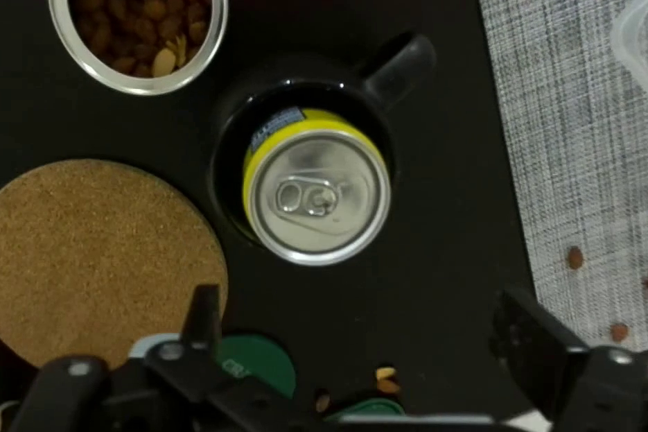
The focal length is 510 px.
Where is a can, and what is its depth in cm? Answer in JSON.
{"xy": [314, 167], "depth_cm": 20.4}
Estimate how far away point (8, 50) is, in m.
0.310
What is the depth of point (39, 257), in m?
0.360
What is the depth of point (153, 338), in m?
0.388
